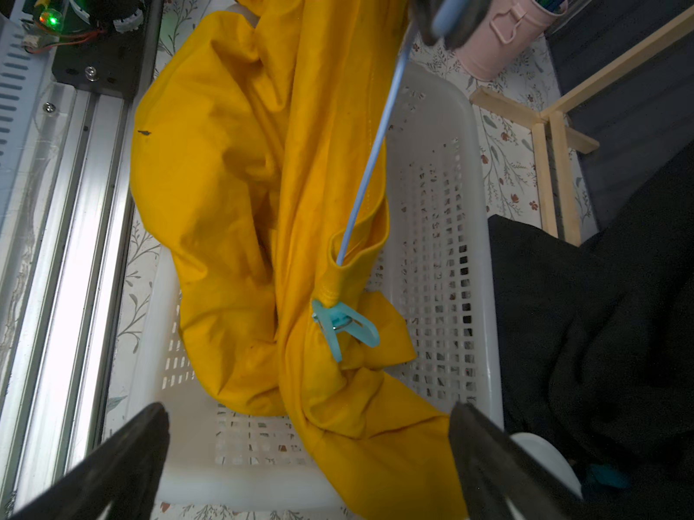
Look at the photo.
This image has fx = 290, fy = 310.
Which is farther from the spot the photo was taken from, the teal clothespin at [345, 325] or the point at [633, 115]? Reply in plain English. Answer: That would be the point at [633, 115].
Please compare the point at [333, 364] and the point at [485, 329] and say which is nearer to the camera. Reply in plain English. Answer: The point at [333, 364] is the nearer one.
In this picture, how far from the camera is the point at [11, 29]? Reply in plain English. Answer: Looks like 24.3 centimeters.
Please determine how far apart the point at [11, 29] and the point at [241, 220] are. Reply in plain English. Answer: That's roughly 31.5 centimeters.
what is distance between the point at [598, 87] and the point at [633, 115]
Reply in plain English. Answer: About 15.5 centimeters apart.
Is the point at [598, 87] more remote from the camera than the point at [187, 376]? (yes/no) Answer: yes
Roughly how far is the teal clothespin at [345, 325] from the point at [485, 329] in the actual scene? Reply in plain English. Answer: That's roughly 15.4 centimeters.
